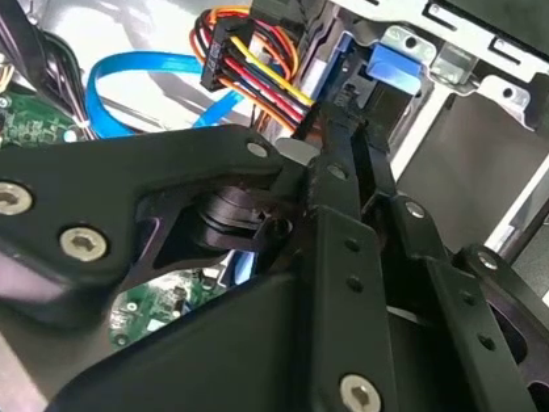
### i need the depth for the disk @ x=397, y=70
15.5 cm.

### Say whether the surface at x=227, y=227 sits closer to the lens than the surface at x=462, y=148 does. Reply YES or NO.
YES.

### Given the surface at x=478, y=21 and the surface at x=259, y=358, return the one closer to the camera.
The surface at x=259, y=358.

